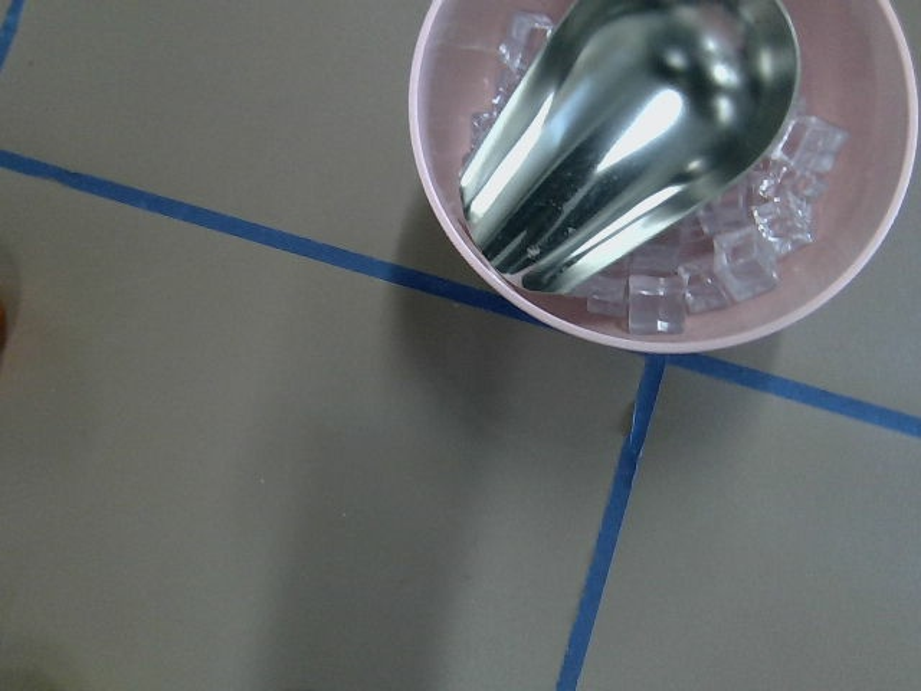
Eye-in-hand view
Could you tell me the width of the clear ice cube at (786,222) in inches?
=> About 0.9 inches
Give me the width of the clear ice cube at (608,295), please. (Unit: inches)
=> About 0.7 inches
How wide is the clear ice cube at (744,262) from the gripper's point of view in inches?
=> About 1.0 inches
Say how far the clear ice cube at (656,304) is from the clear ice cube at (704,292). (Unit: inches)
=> About 0.9 inches
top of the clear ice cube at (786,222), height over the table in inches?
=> About 2.1 inches
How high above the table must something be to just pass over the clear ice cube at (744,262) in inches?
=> About 2.1 inches
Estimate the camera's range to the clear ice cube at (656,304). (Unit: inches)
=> About 12.0 inches
